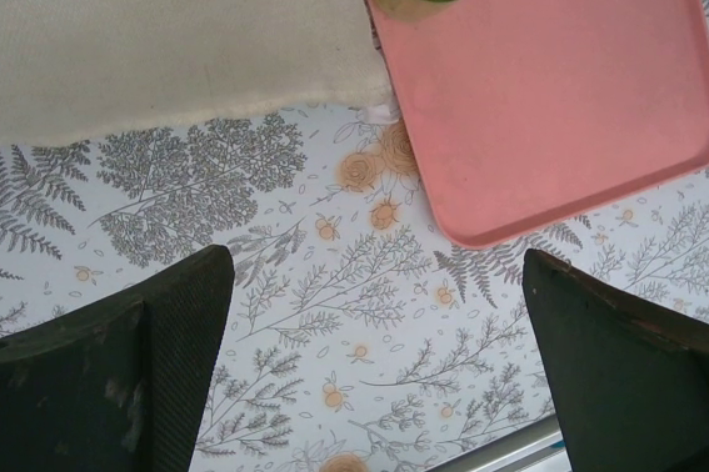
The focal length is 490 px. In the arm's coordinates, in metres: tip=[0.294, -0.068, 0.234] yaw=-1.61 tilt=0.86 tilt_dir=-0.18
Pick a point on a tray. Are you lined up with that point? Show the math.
Tray: pixel (564, 83)
Going straight down, the gripper lands at: (331, 214)
Error right in the picture ≈ 0.188 m
Error up in the picture ≈ 0.104 m
Picture right, in the arm's axes = (cos(yaw), sin(yaw)) = (cos(-1.61), sin(-1.61)) = (-0.039, -0.999)
Picture up, in the arm's axes = (-sin(yaw), cos(yaw)) = (0.999, -0.039)
Move = error right * picture right + error up * picture up = 0.188 * (-0.039, -0.999) + 0.104 * (0.999, -0.039) = (0.097, -0.192) m
Goal = tip + move = (0.294, -0.068) + (0.097, -0.192) = (0.391, -0.260) m
Distance to move = sqrt(0.097^2 + (-0.192)^2) = 0.215 m
Lined up (within 0.02 m)? 0.215 >= 0.02, so no
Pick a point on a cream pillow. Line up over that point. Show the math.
Cream pillow: pixel (151, 8)
Going straight down, the gripper lands at: (331, 214)
Error right in the picture ≈ -0.091 m
Error up in the picture ≈ 0.106 m
Picture right, in the arm's axes = (cos(yaw), sin(yaw)) = (cos(-1.61), sin(-1.61)) = (-0.039, -0.999)
Picture up, in the arm's axes = (-sin(yaw), cos(yaw)) = (0.999, -0.039)
Move = error right * picture right + error up * picture up = -0.091 * (-0.039, -0.999) + 0.106 * (0.999, -0.039) = (0.109, 0.087) m
Goal = tip + move = (0.294, -0.068) + (0.109, 0.087) = (0.403, 0.019) m
Distance to move = sqrt(0.109^2 + 0.087^2) = 0.139 m
Lined up to begin with (within 0.02 m)? 0.139 >= 0.02, so no
